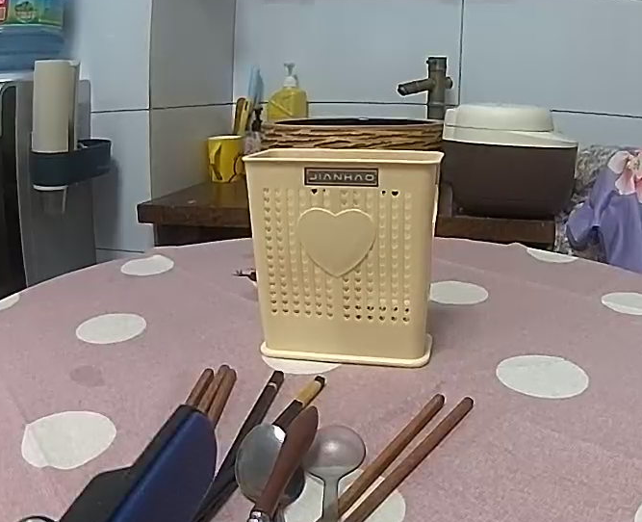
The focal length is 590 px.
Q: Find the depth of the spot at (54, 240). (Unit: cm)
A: Somewhere near 112.5 cm.
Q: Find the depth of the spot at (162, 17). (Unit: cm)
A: Somewhere near 114.2 cm.
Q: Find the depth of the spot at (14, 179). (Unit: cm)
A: Somewhere near 99.5 cm.
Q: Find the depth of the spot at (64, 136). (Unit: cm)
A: Somewhere near 100.8 cm.
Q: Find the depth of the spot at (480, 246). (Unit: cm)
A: Somewhere near 76.6 cm.
